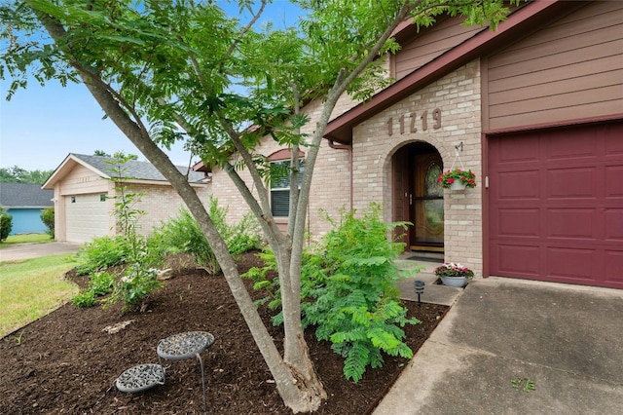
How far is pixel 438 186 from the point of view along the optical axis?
671 centimetres

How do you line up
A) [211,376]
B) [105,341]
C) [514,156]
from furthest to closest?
[514,156] → [105,341] → [211,376]

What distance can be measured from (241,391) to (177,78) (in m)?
2.11

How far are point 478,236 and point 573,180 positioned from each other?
145 cm

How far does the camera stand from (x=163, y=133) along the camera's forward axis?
2057 mm

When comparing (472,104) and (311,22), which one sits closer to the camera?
(311,22)

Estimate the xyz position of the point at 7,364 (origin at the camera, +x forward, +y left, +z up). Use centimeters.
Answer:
(262, 264, -136)

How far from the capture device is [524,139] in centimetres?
461

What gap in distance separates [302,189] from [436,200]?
5406 mm

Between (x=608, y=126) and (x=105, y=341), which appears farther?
(x=608, y=126)

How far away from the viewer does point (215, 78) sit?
1.83m

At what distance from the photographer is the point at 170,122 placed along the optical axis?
2094 mm

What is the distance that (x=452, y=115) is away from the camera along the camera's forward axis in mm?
4988

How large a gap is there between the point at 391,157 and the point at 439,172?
1.56m

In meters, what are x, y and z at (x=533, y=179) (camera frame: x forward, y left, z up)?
(4.52, -3.33, 0.42)

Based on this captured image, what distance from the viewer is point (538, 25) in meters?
4.43

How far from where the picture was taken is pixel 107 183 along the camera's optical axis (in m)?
12.2

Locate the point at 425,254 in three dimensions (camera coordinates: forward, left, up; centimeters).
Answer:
(652, -247, -102)

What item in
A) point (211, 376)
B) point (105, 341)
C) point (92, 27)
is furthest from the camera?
point (105, 341)

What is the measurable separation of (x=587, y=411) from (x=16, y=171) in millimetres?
73646

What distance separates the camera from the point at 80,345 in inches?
114

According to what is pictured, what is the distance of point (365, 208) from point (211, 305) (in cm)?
321

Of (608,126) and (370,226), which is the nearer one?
(370,226)
